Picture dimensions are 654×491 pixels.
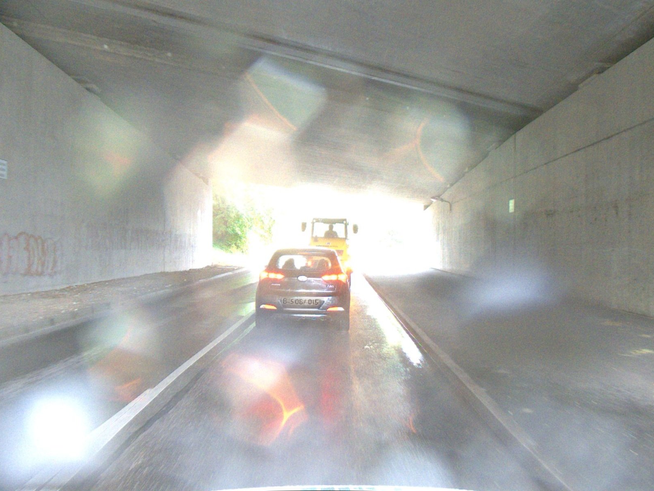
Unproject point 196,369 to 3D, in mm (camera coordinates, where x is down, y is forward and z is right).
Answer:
(1456, 8112, -1607)

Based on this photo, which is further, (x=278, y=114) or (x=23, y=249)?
(x=278, y=114)

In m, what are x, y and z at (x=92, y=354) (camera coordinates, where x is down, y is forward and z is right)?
(1.42, 8.96, -3.20)

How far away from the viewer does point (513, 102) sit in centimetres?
2308

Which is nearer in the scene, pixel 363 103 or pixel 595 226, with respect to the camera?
pixel 595 226

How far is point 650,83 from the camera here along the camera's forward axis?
1363 cm

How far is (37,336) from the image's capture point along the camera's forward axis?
10.6 metres

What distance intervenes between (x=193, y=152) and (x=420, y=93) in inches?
518

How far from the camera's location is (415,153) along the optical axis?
98.4 feet

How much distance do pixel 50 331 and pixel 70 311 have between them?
2056mm

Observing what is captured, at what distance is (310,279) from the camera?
11.2 meters

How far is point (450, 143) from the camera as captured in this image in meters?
27.6

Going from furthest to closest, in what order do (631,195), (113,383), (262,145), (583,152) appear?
(262,145) > (583,152) > (631,195) > (113,383)

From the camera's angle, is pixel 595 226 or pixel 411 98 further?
pixel 411 98

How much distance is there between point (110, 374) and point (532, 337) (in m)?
6.31

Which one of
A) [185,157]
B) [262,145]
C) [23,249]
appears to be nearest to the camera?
[23,249]

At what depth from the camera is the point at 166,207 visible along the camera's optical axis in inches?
1147

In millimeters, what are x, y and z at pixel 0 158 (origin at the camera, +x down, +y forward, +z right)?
(-1861, 14704, -7324)

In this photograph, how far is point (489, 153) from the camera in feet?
91.8

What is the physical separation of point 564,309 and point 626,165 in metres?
3.33

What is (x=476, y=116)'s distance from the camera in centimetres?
2477

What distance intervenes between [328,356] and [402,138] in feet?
62.5

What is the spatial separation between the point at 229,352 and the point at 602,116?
37.6 ft
